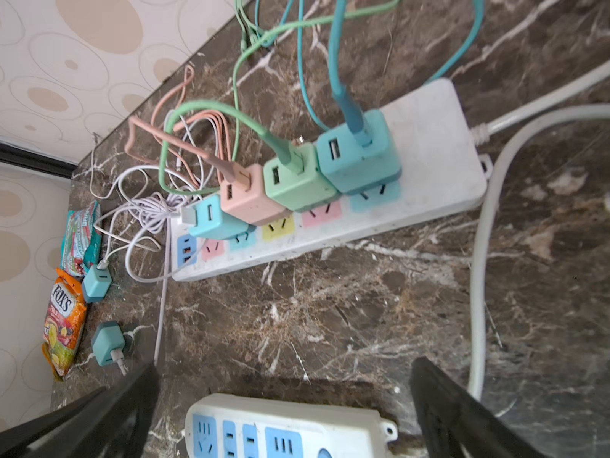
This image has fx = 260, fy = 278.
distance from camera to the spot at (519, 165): 0.170 meters.
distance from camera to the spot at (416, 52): 0.211 meters.
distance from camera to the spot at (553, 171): 0.162 meters.
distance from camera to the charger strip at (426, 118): 0.171 meters.
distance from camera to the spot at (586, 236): 0.152 meters.
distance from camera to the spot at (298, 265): 0.239 meters.
